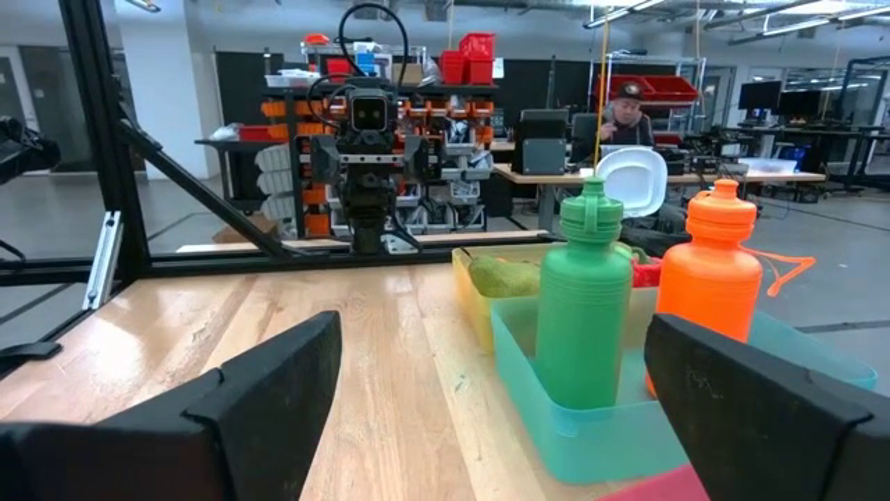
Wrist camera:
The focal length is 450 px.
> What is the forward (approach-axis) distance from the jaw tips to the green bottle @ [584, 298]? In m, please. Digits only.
0.209
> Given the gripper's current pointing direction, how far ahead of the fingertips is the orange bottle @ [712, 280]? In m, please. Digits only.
0.219
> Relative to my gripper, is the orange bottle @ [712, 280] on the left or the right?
right
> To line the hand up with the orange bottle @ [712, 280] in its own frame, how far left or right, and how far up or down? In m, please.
right 0.192 / down 0.085
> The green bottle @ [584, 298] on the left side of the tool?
no
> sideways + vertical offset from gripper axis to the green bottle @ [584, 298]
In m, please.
right 0.092 / down 0.096
